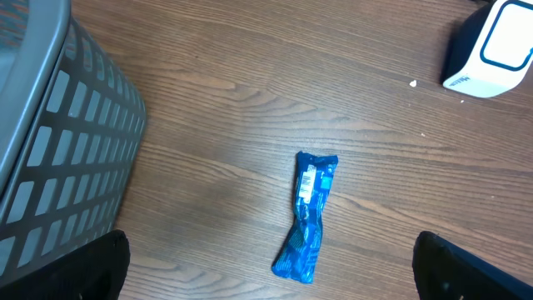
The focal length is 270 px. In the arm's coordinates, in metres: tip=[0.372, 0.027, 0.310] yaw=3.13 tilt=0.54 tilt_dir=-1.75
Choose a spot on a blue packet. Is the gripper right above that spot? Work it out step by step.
Blue packet: pixel (308, 216)
Spot straight below the gripper: (245, 188)
Offset right in the image ≈ 0.088 m
Offset up in the image ≈ -0.036 m
Image right, in the arm's axes = (cos(yaw), sin(yaw)) = (cos(3.13), sin(3.13)) = (-1.000, 0.012)
Image up, in the arm's axes = (-sin(yaw), cos(yaw)) = (-0.012, -1.000)
Move = offset right * image right + offset up * image up = 0.088 * (-1.000, 0.012) + (-0.036) * (-0.012, -1.000) = (-0.088, 0.037) m
New position = tip + move = (0.372, 0.027) + (-0.088, 0.037) = (0.284, 0.064) m
Length of the move = sqrt((-0.088)^2 + 0.037^2) = 0.095 m
Lined up (within 0.02 m)? 0.095 >= 0.02, so no
